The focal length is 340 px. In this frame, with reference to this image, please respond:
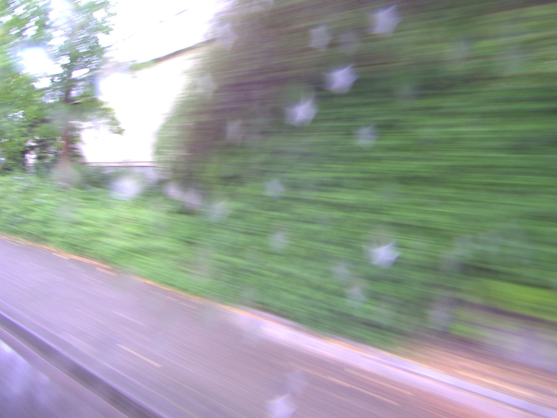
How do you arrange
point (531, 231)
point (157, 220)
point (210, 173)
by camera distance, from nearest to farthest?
point (531, 231), point (210, 173), point (157, 220)

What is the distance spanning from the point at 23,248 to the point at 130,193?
172 inches

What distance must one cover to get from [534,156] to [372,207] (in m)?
1.43

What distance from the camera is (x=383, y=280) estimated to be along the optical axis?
3.43 metres

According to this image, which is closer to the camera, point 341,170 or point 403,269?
point 403,269

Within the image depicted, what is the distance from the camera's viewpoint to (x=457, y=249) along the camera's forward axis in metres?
3.10

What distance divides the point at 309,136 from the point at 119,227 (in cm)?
538

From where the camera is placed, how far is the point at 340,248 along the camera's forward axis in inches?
143

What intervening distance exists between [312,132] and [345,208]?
92cm

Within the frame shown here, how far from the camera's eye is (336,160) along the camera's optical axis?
12.0 ft

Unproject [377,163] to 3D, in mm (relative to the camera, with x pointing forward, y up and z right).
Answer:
(3479, 447, 1014)

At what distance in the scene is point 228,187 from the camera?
522cm

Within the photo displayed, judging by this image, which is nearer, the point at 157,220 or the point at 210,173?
the point at 210,173

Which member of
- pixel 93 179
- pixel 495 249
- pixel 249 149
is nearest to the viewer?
pixel 495 249

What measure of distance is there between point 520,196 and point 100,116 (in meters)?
10.7

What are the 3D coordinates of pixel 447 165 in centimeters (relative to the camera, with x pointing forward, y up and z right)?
(309, 38, 155)

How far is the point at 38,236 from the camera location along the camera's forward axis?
7621 mm

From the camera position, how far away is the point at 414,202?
3313 millimetres

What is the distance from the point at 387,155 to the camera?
10.9ft

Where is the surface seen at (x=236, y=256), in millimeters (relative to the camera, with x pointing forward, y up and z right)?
(4722, -630, -575)

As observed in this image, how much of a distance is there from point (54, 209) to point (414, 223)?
768cm

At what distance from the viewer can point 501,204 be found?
2.84m
